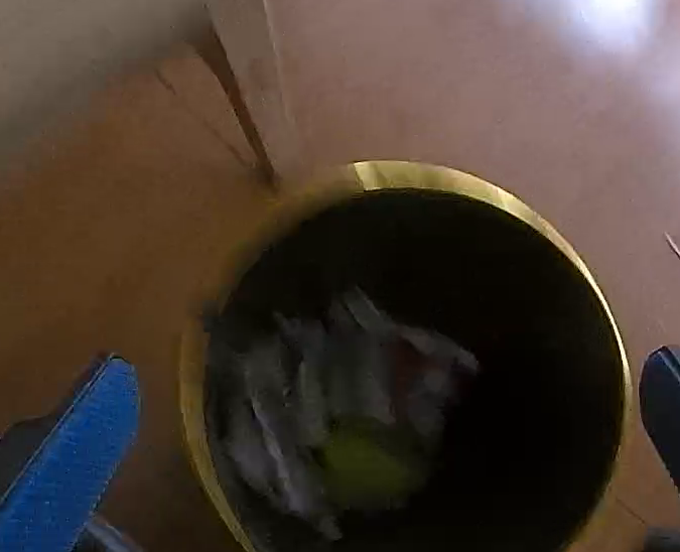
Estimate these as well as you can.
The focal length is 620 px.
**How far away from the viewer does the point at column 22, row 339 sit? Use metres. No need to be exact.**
0.54 metres or so.

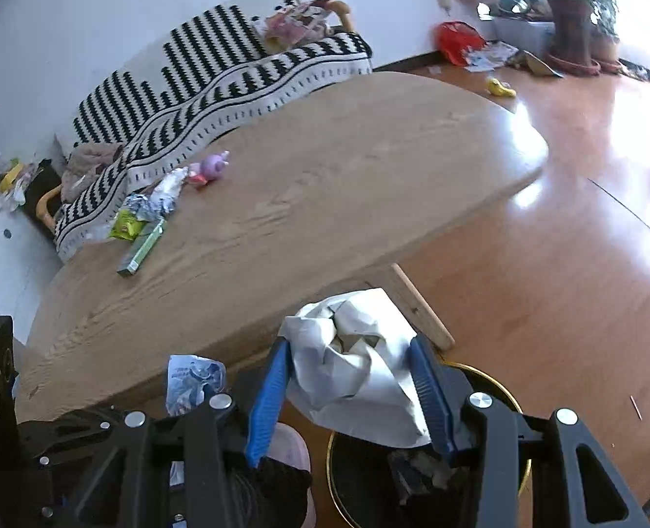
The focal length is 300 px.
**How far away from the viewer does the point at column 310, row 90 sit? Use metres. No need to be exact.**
1.03 metres or so.

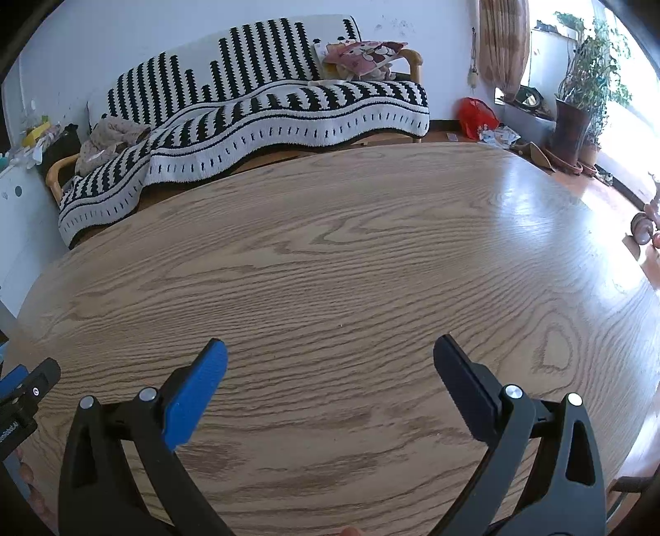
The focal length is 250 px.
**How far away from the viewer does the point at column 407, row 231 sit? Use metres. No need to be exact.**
0.23 metres or so.

